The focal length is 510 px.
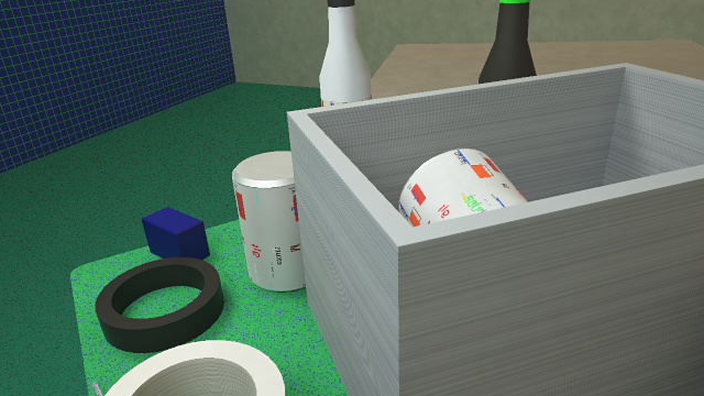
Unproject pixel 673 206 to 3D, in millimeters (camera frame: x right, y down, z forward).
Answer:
(149, 4, 241)

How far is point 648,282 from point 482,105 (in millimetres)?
193

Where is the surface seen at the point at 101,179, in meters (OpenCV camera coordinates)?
(-1.216, -0.088, 2.478)

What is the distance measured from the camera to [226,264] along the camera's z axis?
504mm

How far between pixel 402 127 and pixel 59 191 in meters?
2.424

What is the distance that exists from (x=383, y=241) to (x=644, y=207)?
0.399 feet

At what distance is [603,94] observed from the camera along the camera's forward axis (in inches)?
17.39

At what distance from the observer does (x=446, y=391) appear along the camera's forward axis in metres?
0.243

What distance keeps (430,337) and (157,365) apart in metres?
0.186

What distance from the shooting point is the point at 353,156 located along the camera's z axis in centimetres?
38.8

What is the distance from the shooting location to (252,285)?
470mm

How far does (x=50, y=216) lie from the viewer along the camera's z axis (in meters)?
2.148

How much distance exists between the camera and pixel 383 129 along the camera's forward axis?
387 millimetres

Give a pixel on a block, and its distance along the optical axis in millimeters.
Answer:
(175, 234), 480 millimeters

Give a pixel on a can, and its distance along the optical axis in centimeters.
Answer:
(270, 221), 42.2 centimeters

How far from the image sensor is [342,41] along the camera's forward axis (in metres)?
0.571
